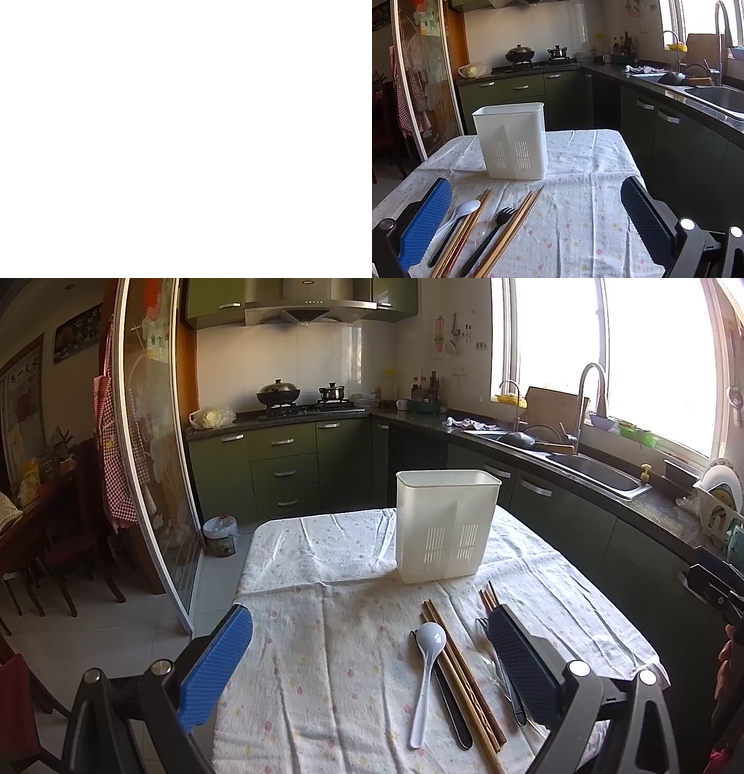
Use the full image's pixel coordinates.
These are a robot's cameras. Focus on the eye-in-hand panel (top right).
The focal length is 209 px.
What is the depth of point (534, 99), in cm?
206.3
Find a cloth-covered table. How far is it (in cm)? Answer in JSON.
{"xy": [586, 255], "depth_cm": 24.3}
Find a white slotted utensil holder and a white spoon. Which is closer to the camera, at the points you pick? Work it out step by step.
White slotted utensil holder: at (513, 142), depth ≈ 41.5 cm
White spoon: at (462, 213), depth ≈ 34.1 cm
Depths: 34.1 < 41.5
Closer to the camera: white spoon
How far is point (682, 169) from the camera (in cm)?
58.2
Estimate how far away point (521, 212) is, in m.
0.345
